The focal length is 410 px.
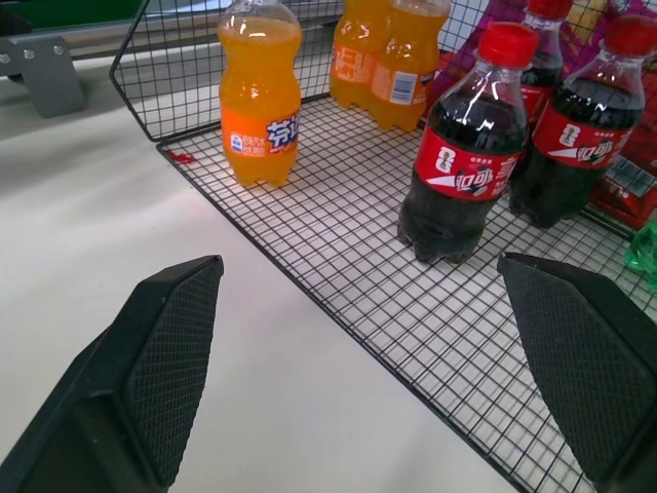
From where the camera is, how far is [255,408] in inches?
8.16

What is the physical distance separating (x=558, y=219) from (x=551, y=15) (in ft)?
0.51

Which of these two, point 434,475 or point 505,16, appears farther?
point 505,16

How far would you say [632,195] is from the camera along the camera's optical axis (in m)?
0.36

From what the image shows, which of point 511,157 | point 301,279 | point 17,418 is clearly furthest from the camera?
point 301,279

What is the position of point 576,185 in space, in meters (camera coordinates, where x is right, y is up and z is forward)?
(0.193, 0.046, 0.307)

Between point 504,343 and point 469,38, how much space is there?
0.34m

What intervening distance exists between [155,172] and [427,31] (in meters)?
0.27

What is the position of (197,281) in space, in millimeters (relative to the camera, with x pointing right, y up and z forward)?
(-26, -7, 83)

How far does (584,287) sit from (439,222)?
202mm

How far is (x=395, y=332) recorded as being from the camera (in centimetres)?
25.4

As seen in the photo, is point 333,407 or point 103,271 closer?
point 333,407

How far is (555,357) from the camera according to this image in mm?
78

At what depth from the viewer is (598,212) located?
0.36m

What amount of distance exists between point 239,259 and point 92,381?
227mm

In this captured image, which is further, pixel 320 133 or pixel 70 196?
pixel 320 133

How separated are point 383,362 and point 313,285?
6.9 centimetres

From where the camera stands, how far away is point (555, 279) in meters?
0.08

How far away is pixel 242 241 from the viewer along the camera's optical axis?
11.61 inches

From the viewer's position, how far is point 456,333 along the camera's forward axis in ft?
0.85

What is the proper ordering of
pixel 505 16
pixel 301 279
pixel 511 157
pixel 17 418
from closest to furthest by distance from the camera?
1. pixel 17 418
2. pixel 511 157
3. pixel 301 279
4. pixel 505 16

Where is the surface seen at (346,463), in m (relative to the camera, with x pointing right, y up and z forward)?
(0.011, -0.105, 0.194)

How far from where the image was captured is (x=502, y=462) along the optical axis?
202mm
